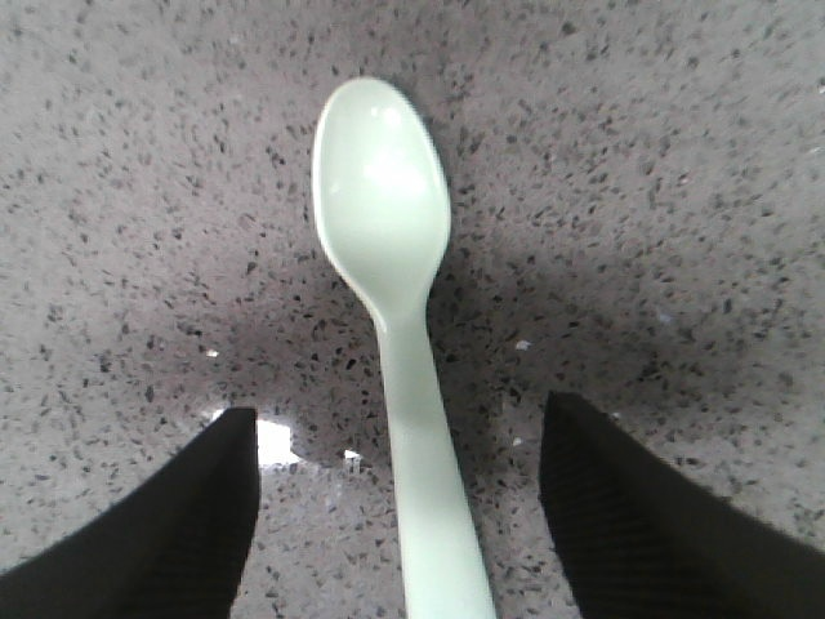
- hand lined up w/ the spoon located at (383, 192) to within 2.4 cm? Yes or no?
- no
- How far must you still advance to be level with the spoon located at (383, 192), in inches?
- Approx. 2.1 in.
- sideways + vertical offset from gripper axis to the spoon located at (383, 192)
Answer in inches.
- Left: 0.1 in; up: 1.4 in.
